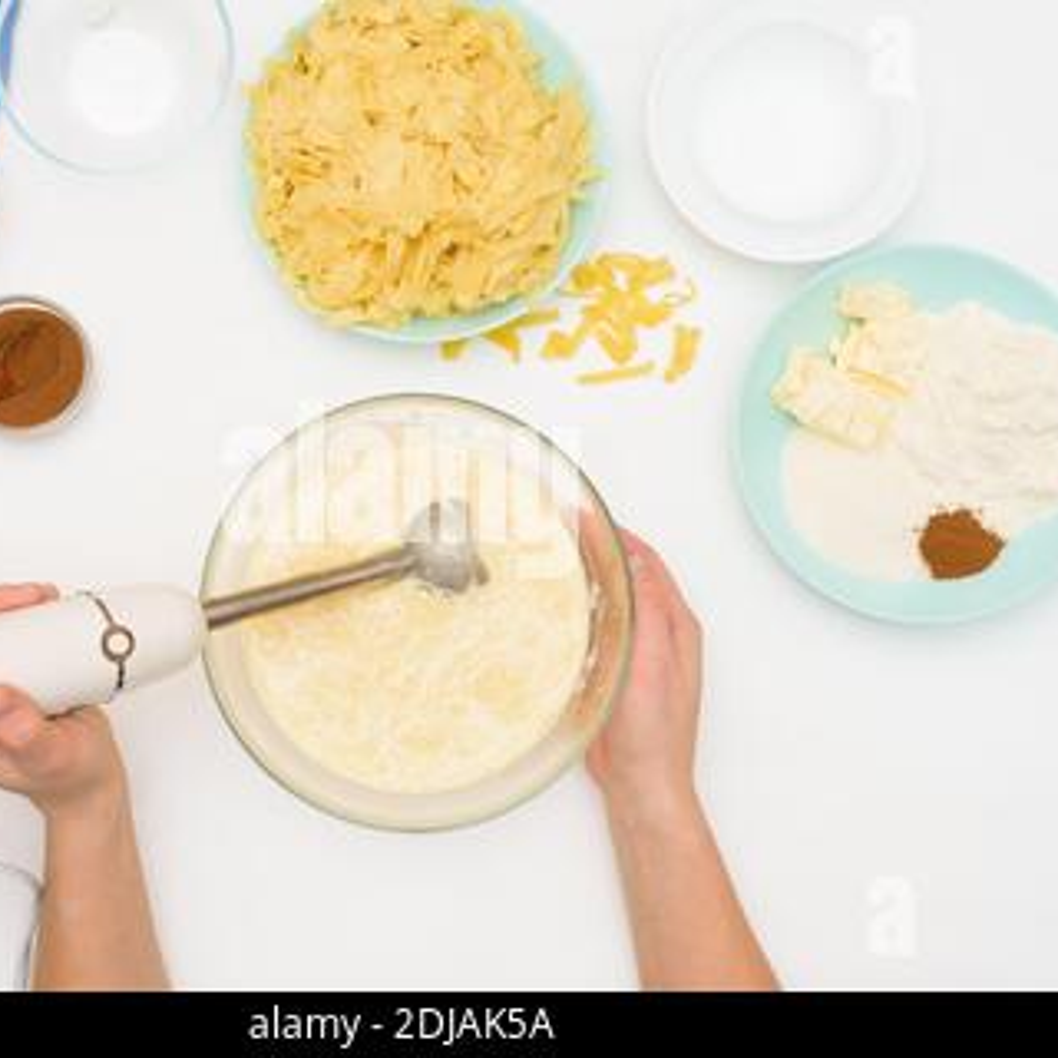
Before I do anything, I need to know how wide the butter slice located at (834,401) is. Probably around 34 millimetres.
Is the glass mixing bowl located at (471,441) small enough across to fit a 110 millimetres opening? (yes/no) no
Measure longest side of the butter slice located at (834,401). Maybe 62 millimetres.
please estimate depth for the white immersion blender located at (24,659) 1028 millimetres.
